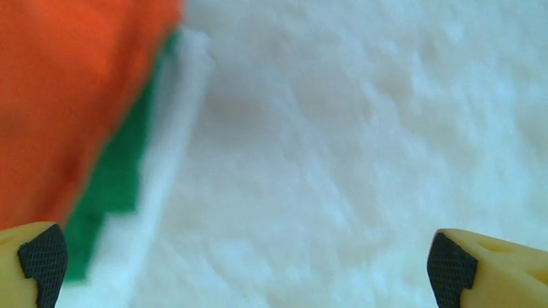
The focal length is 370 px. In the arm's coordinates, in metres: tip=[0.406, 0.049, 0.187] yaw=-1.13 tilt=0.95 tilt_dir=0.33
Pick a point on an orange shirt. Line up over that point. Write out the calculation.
Orange shirt: at (35, 52)
Going straight down, the gripper lands at: (206, 281)
Error right in the picture ≈ -0.091 m
Error up in the picture ≈ 0.087 m
Picture right, in the arm's axes = (cos(yaw), sin(yaw)) = (cos(-1.13), sin(-1.13)) = (0.427, -0.904)
Picture up, in the arm's axes = (-sin(yaw), cos(yaw)) = (0.904, 0.427)
Move = error right * picture right + error up * picture up = -0.091 * (0.427, -0.904) + 0.087 * (0.904, 0.427) = (0.040, 0.119) m
Target = tip + move = (0.406, 0.049) + (0.040, 0.119) = (0.446, 0.168) m
Length of the move = sqrt(0.040^2 + 0.119^2) = 0.126 m
Lined up to begin with (within 0.02 m)? 0.126 >= 0.02, so no
